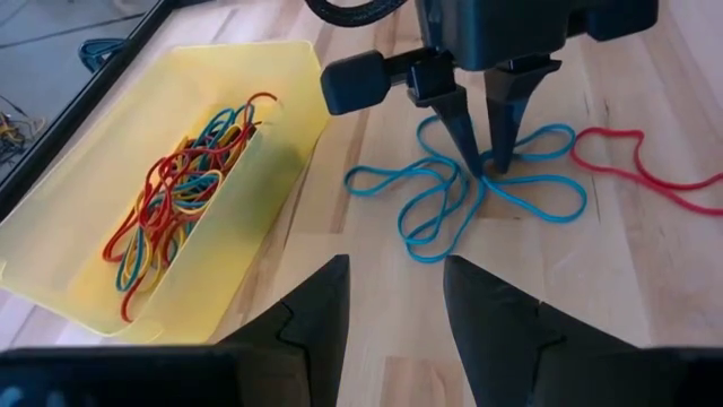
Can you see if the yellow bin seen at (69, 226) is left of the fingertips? Yes
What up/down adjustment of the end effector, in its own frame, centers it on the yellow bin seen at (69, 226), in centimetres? down: 6.8
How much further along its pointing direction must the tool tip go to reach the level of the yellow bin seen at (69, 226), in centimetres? 19.2
